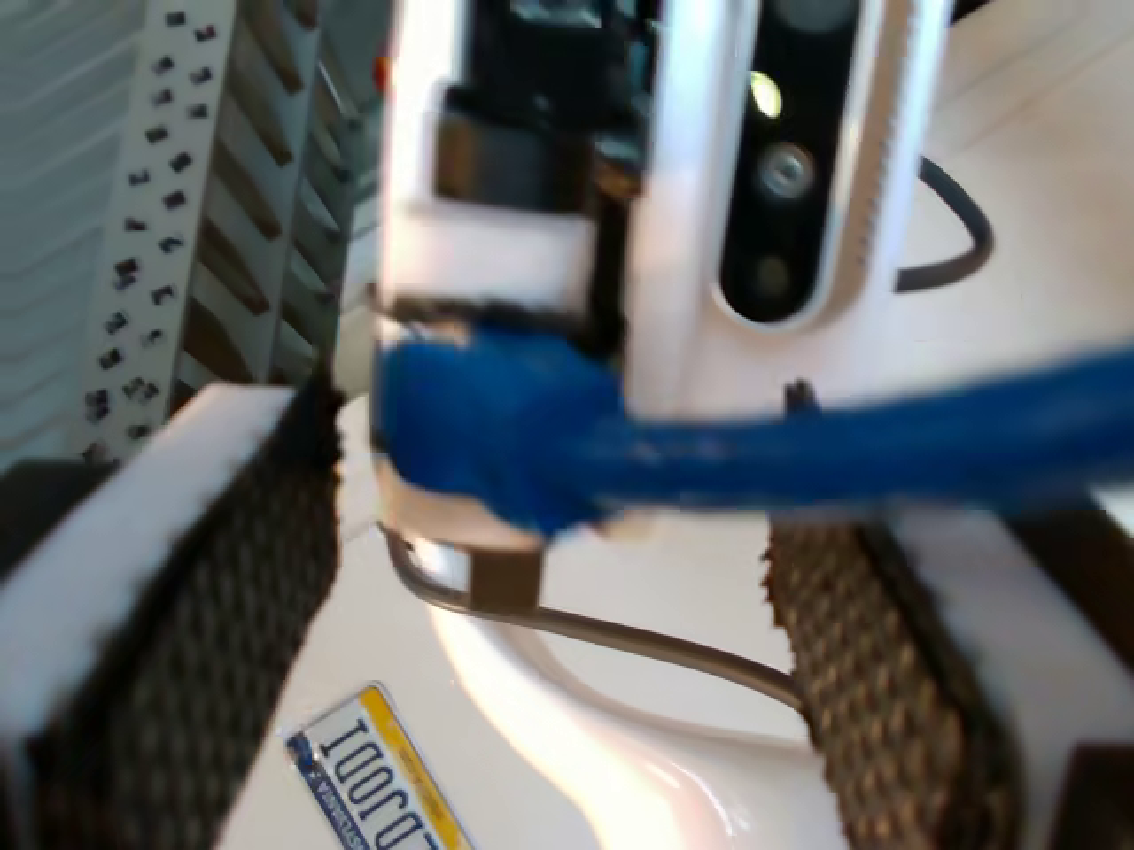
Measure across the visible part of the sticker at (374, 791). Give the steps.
True size ≈ 13.3 cm
Opposite edges: (328, 818), (423, 764)
Apparent size = sqrt((423 - 328)^2 + (818 - 764)^2) = 109 px
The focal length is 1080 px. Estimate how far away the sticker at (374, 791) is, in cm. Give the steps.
Depth = focal length * true size / apparent size = 1080 * 13.3 / 109 = 131.8 cm
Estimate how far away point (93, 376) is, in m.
3.308
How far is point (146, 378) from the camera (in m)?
3.291
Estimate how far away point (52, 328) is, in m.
3.351
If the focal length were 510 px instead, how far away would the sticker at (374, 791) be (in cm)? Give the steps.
Depth = focal length * true size / apparent size = 510 * 13.3 / 109 = 62.2 cm
